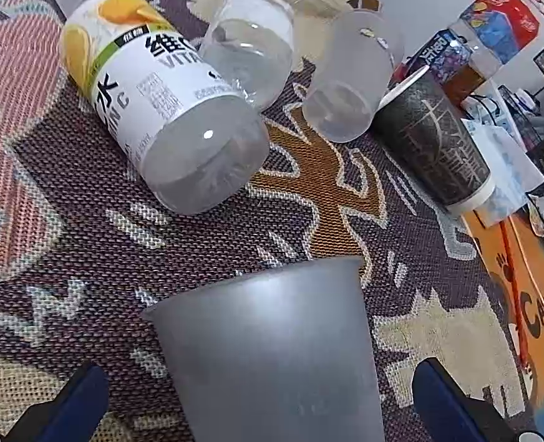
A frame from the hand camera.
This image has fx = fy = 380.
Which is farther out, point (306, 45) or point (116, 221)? point (306, 45)
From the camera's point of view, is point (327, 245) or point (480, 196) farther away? point (480, 196)
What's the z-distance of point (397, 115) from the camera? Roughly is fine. 32 centimetres
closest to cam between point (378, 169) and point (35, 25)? point (35, 25)
